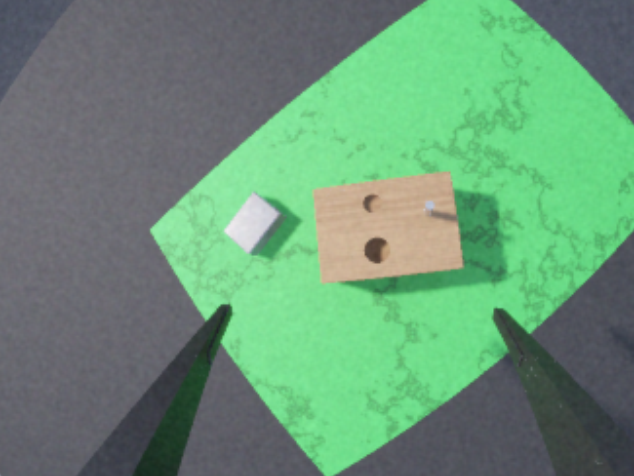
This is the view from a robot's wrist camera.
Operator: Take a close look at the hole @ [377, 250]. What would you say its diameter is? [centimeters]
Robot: 1.6
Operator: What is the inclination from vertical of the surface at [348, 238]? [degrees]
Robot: 90
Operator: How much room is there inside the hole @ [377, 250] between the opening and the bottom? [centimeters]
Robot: 1.2
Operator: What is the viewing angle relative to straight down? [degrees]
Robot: 14
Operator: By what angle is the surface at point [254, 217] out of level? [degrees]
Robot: 0
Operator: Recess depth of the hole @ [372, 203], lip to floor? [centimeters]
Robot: 0.5
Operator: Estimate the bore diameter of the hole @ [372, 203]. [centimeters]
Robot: 1.2
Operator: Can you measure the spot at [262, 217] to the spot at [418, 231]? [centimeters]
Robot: 11.5
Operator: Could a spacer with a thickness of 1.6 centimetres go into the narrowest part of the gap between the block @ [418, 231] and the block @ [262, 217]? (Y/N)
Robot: Y
